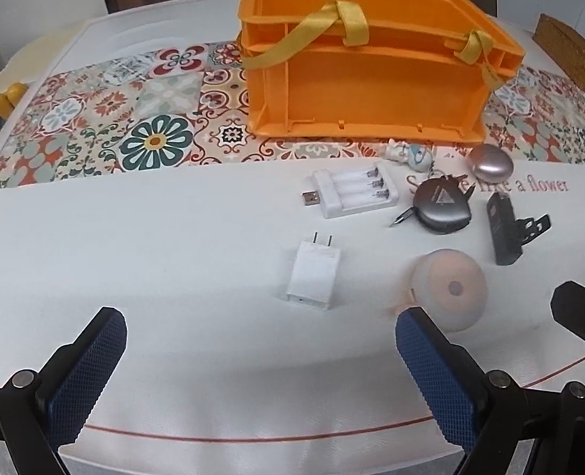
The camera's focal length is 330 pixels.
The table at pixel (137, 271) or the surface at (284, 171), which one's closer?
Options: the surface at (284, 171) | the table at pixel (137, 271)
the table at pixel (137, 271)
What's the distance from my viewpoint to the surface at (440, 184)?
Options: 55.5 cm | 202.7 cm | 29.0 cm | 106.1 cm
29.0 cm
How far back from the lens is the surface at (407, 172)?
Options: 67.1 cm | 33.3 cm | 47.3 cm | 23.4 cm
33.3 cm
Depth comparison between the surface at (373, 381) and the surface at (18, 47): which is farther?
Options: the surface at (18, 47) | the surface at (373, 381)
the surface at (18, 47)
